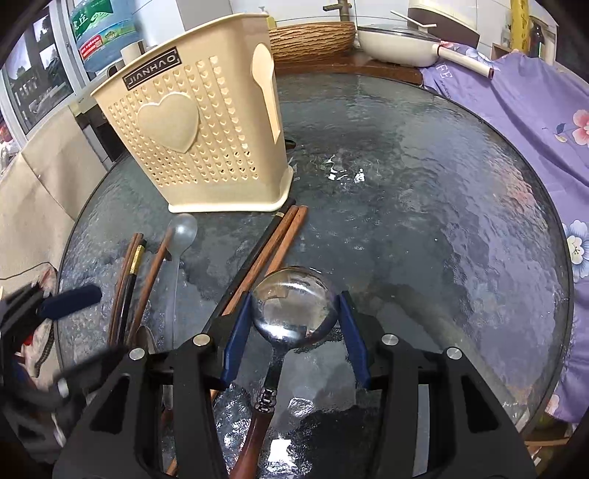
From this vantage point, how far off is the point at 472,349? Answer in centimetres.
about 10.3 cm

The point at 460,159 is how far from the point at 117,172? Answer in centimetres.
about 57.1 cm

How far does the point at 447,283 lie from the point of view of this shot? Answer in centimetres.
about 13.5 cm

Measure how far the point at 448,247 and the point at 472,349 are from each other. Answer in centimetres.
about 8.2 cm

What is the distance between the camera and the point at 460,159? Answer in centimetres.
about 21.0 cm

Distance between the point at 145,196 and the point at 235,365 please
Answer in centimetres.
about 27.6 cm

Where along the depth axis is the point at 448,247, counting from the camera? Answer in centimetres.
about 15.1 cm

